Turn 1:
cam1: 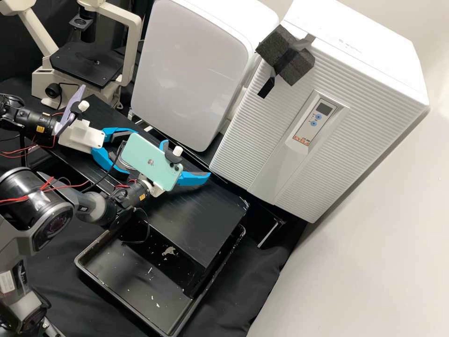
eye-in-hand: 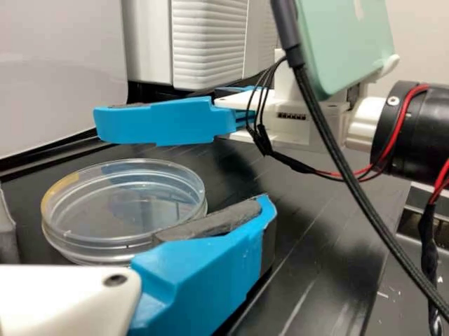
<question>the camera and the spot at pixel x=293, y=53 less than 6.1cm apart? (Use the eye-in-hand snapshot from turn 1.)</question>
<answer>no</answer>
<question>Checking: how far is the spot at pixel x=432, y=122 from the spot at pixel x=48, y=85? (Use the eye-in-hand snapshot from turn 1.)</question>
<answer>31.2cm</answer>
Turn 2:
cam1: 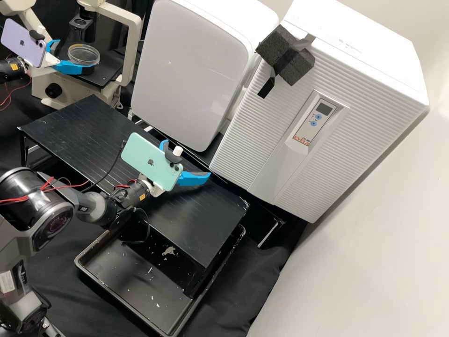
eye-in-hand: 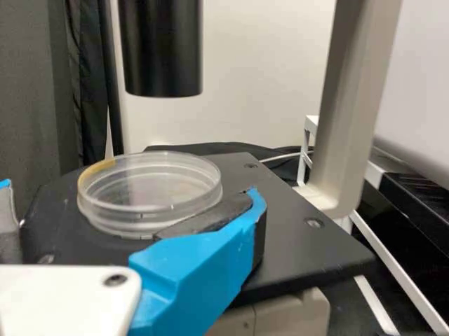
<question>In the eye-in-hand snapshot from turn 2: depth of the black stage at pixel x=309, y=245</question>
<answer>16.9cm</answer>
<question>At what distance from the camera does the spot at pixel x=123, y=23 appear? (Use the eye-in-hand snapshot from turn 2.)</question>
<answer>15.7cm</answer>
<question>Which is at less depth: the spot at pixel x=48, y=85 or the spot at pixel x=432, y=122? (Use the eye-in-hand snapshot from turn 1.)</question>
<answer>the spot at pixel x=432, y=122</answer>
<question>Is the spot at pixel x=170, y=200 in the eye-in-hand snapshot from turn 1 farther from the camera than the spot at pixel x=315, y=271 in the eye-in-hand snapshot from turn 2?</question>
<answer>yes</answer>
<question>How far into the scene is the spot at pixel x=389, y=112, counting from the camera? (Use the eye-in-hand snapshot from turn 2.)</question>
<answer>33.1cm</answer>
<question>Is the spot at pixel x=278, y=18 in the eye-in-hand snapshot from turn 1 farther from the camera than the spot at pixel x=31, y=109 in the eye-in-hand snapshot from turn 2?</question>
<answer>no</answer>
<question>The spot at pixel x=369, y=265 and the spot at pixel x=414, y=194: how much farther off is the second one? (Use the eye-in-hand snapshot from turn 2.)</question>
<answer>12.4cm</answer>
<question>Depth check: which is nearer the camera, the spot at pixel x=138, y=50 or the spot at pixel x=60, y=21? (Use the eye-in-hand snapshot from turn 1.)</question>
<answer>the spot at pixel x=60, y=21</answer>
